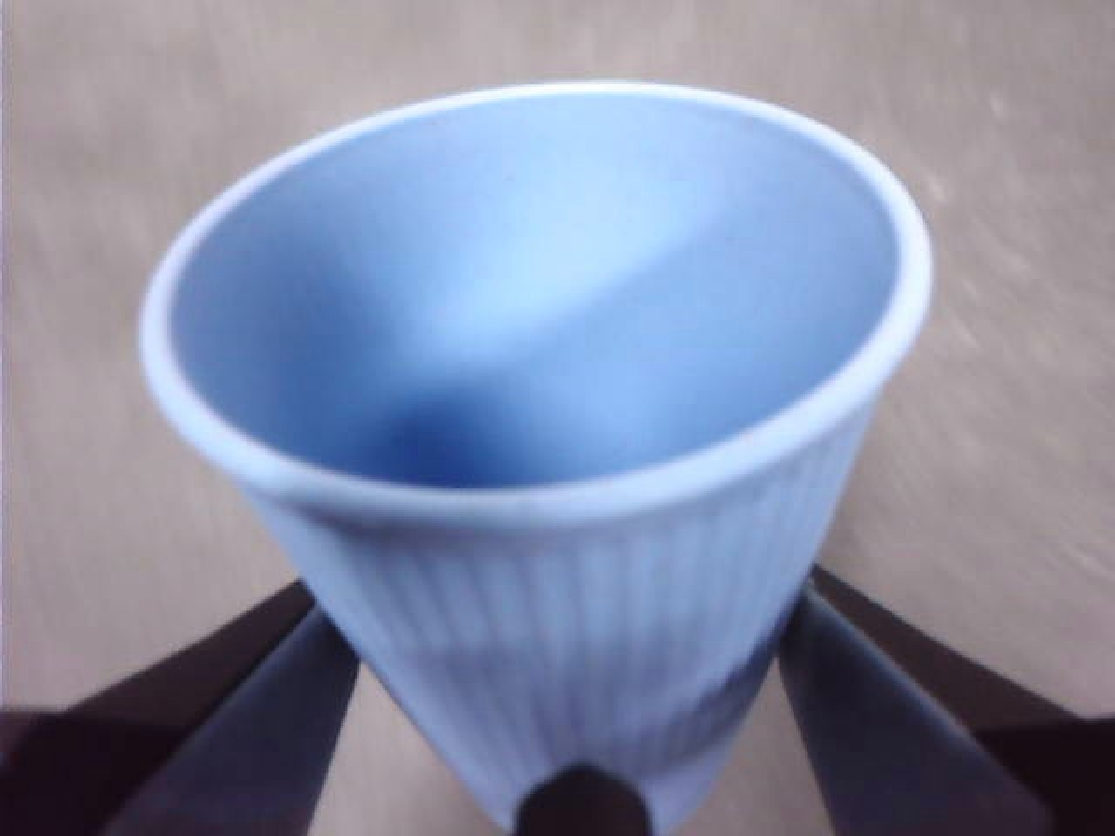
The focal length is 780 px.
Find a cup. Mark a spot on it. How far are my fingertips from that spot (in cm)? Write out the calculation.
Where the fingertips would meet: pixel (570, 566), depth: about 13.4 cm
Cup: pixel (535, 356), depth: about 13.2 cm
Forward = object depth - fingertip depth = 13.2 - 13.4 = -0.2 cm
Right of the fingertips: about -0.6 cm
Down from the fingertips: about -3.6 cm
Total distance = sqrt(forward^2 + right^2 + down^2) = sqrt((-0.2)^2 + (-0.6)^2 + (-3.6)^2) = 3.7 cm
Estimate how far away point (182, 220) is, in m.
0.302
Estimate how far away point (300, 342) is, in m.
0.105
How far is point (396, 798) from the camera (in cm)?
19.6
